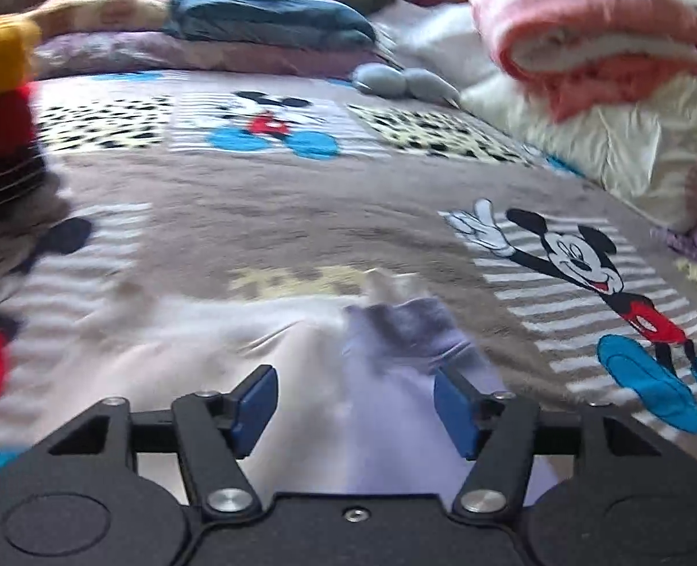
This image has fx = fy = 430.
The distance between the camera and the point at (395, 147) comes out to sixty-one centimetres.
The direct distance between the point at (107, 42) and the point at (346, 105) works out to sixty-eight centimetres.
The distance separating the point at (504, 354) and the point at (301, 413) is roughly sixteen centimetres.
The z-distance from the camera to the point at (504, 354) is twenty-nine centimetres.
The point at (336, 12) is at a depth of one hundred four centimetres.
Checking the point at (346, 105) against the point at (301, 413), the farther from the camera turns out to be the point at (346, 105).
